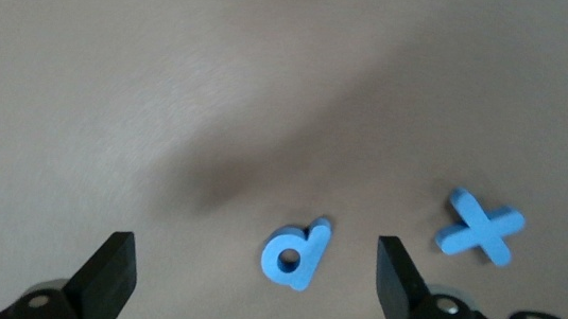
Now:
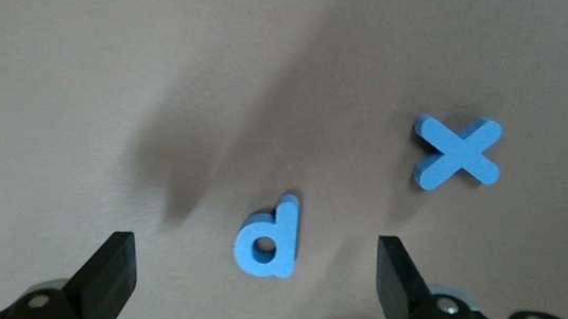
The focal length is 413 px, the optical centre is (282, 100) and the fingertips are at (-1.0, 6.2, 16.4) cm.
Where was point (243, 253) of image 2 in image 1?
[269, 260]
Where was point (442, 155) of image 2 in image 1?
[467, 227]
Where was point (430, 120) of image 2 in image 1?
[466, 194]
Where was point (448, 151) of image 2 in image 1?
[473, 225]
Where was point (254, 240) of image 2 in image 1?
[282, 250]
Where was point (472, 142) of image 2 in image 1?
[496, 225]
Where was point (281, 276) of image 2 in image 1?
[299, 288]
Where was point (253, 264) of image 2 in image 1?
[275, 271]
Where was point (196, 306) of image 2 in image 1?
[212, 305]
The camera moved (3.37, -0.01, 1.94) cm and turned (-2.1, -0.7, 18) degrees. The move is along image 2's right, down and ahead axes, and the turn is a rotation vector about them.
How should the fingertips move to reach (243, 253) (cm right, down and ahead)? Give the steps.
Match in image 1: (269, 260)
Lens distortion: small
Corrected for the turn = (269, 260) rotated by (2.1, 0.7, -18) degrees = (321, 239)
Parallax in x = 321 - 243 = 78 px
Pixels from centre = 321 - 282 = 39 px
Depth = (focal length * move right - pixels from centre * move ahead) / parallax = (413 * 3.37 - 39 * 1.94) / 78 = (1391.81 - 75.66) / 78 = 1316.15 / 78 = 16.9 cm
Right of the camera = (x - centre x) * depth / focal length = (243 - 282) * 16.9 / 413 = -1.6 cm
Down from the camera = (y - centre y) * depth / focal length = (253 - 100) * 16.9 / 413 = 6.3 cm
From the fingertips = (right, down, depth) - fingertips = (-1.6, 6.3, 16.9) - (-1.0, 6.2, 16.4) = (-0.6, 0.1, 0.5) cm
Between the fingers? yes
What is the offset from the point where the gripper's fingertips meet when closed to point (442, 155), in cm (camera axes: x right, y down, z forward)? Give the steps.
Match in image 1: (467, 227)
Lens distortion: small
Corrected for the turn = (467, 227) rotated by (2.1, 0.7, -18) degrees = (499, 148)
Parallax in x = 499 - 442 = 57 px
Pixels from centre = 499 - 282 = 217 px
Depth = (focal length * move right - pixels from centre * move ahead) / parallax = (413 * 3.37 - 217 * 1.94) / 57 = (1391.81 - 420.98) / 57 = 970.83 / 57 = 17.0 cm
Right of the camera = (x - centre x) * depth / focal length = (442 - 282) * 17.0 / 413 = 6.6 cm
Down from the camera = (y - centre y) * depth / focal length = (155 - 100) * 17.0 / 413 = 2.3 cm
From the fingertips = (right, down, depth) - fingertips = (6.6, 2.3, 17.0) - (-1.0, 6.2, 16.4) = (7.6, -3.9, 0.6) cm
Between the fingers? no
